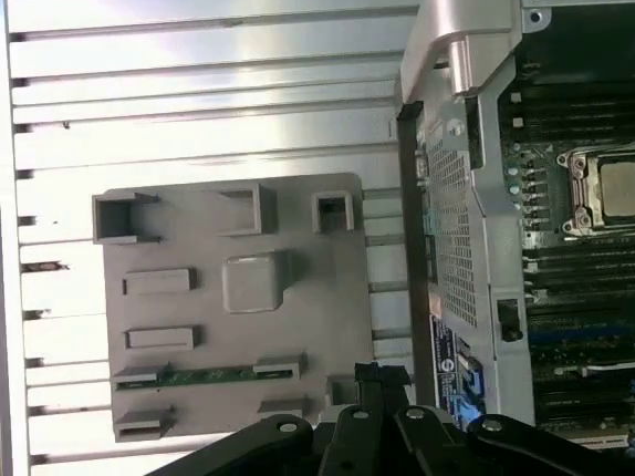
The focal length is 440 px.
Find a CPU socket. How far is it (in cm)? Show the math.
Pixel: (621, 183)
Endpoints: (616, 146), (623, 233)
Span in the image = √((623 - 616)² + (233 - 146)²) = 87 px
Actual span ≈ 7.2 cm
Depth = focal length × actual span / span in the image = 440 × 7.2 / 87 = 36.4 cm
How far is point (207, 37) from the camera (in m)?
0.38
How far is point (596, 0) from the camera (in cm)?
21.3
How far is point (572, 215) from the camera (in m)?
0.36
